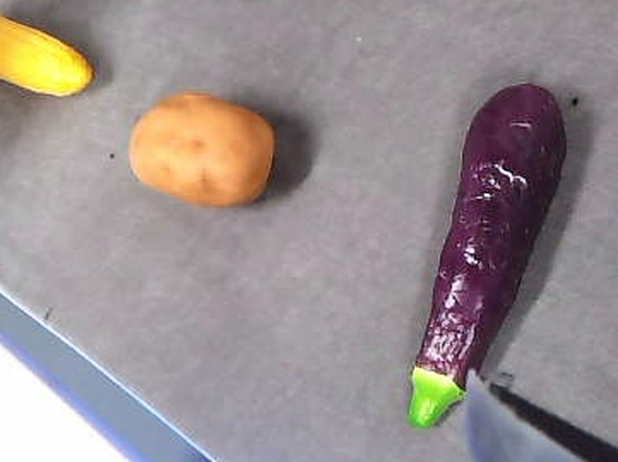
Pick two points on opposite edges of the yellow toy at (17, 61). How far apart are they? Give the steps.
True size ≈ 4.2 cm
Endpoints: (9, 83), (31, 28)
Size in pixels = √((31 - 9)² + (83 - 28)²) = 59 px
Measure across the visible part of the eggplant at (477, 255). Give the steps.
True size ≈ 3.8 cm
Endpoints: (443, 247), (526, 268)
Size in pixels = √((526 - 443)² + (268 - 247)²) = 86 px
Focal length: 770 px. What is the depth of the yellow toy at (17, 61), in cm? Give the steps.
Distance = focal length · true size / size in pixels = 770 · 4.2 / 59 = 54.8 cm
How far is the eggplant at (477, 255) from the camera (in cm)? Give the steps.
Distance = focal length · true size / size in pixels = 770 · 3.8 / 86 = 34.0 cm
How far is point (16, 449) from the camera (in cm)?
48.8
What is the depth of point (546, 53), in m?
0.398
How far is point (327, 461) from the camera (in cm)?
39.5
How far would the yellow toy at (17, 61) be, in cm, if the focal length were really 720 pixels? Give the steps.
Distance = focal length · true size / size in pixels = 720 · 4.2 / 59 = 51.3 cm
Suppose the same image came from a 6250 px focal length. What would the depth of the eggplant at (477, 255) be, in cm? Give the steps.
Distance = focal length · true size / size in pixels = 6250 · 3.8 / 86 = 276.2 cm
